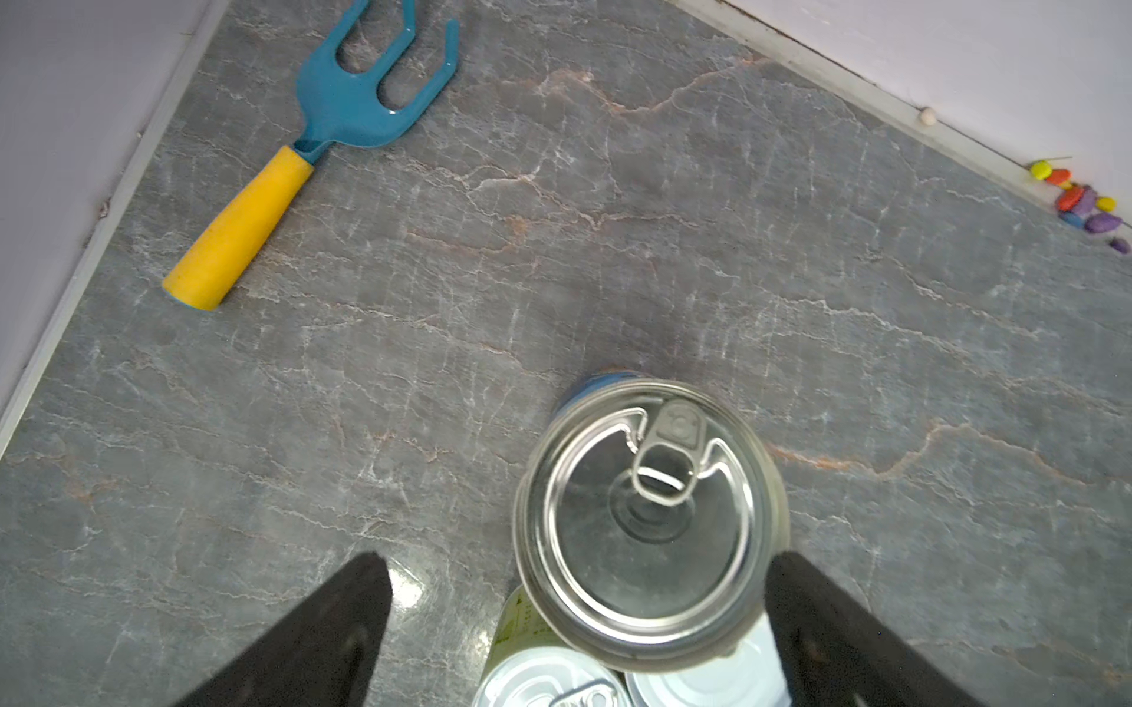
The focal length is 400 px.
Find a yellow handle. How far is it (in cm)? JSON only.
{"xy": [202, 278], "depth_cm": 22.1}
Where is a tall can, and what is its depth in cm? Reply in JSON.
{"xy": [650, 526], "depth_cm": 12.7}
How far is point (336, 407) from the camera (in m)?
0.24
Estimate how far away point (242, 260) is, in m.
0.23
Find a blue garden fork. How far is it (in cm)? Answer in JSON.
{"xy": [348, 116], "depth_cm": 23.3}
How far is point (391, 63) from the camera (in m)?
0.24
